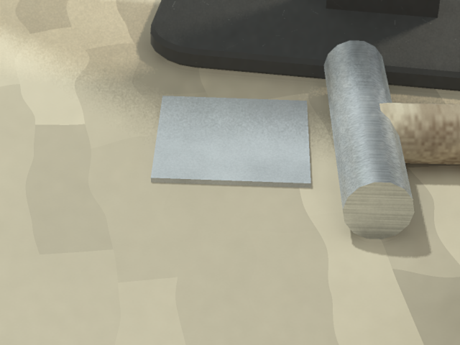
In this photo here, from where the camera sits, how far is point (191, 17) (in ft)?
1.918

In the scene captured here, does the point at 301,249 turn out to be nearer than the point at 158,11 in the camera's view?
Yes

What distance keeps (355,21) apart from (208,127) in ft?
0.369

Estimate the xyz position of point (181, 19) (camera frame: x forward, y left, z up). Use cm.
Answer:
(58.3, 2.4, 7.4)

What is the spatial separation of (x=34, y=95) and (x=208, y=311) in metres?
0.166

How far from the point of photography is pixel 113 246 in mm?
451

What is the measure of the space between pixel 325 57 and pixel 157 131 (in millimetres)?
91

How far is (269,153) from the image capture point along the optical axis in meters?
0.501

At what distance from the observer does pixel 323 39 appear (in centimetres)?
56.9

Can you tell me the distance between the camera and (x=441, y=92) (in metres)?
0.551

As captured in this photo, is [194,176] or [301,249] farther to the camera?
[194,176]

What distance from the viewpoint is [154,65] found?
56.5cm

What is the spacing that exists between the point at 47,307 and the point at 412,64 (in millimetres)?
219

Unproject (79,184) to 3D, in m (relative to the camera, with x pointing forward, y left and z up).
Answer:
(0.484, 0.061, -0.005)

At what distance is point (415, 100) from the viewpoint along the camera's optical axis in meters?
0.544

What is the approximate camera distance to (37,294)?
0.427 m

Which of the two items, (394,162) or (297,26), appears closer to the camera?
(394,162)
